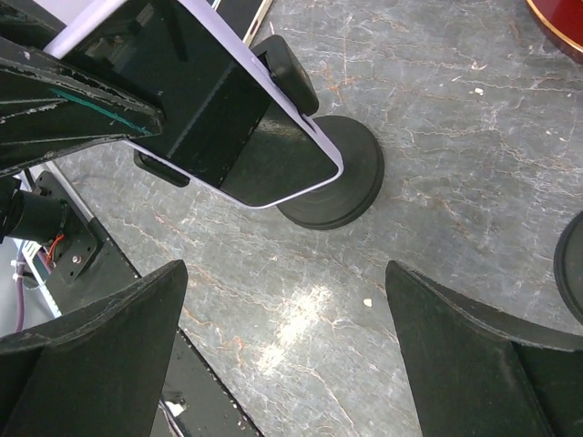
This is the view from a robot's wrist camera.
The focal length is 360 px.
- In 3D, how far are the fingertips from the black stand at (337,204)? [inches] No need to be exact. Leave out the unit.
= 7
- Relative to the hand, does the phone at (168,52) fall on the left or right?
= left
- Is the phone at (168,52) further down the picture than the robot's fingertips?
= no
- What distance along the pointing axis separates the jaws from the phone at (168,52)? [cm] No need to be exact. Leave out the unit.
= 6
